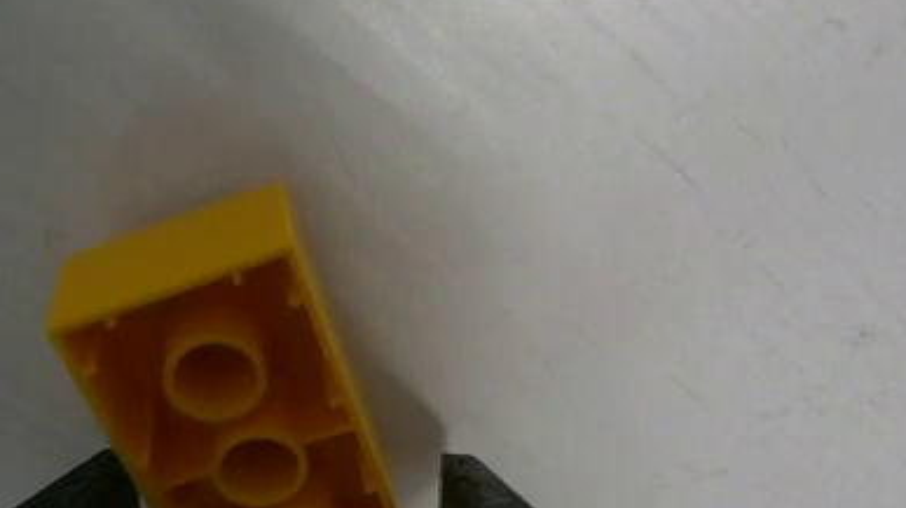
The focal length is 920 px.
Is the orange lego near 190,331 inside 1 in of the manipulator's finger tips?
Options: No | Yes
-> No
